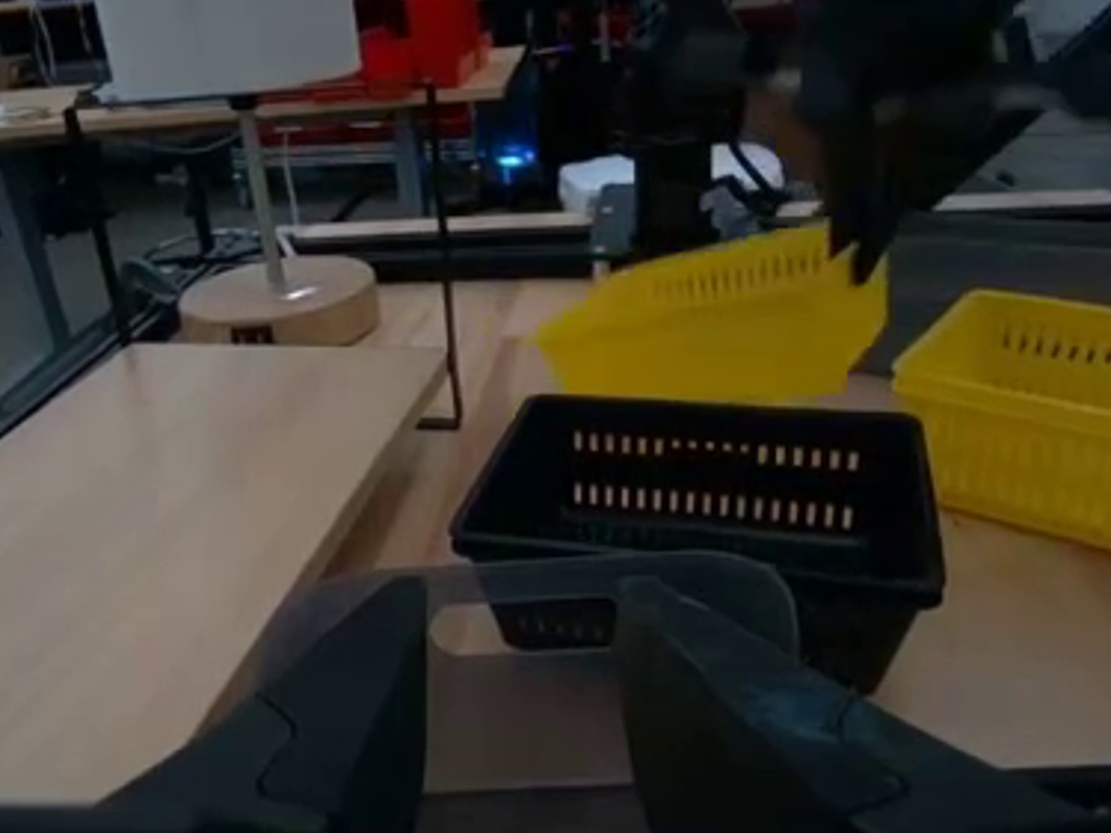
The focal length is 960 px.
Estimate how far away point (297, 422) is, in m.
0.451
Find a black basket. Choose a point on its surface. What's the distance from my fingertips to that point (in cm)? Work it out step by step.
Where the fingertips would meet: pixel (541, 630), depth ≈ 11.0 cm
Black basket: pixel (789, 487), depth ≈ 39.5 cm
Ahead = object depth - fingertip depth = 39.5 - 11.0 = 28.5 cm
Right of the fingertips ≈ 12.9 cm
Down from the fingertips ≈ -0.9 cm
Distance = sqrt(ahead^2 + right^2 + down^2) = sqrt(28.5^2 + 12.9^2 + (-0.9)^2) = 31.3 cm
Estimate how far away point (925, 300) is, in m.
0.522
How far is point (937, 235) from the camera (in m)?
0.568
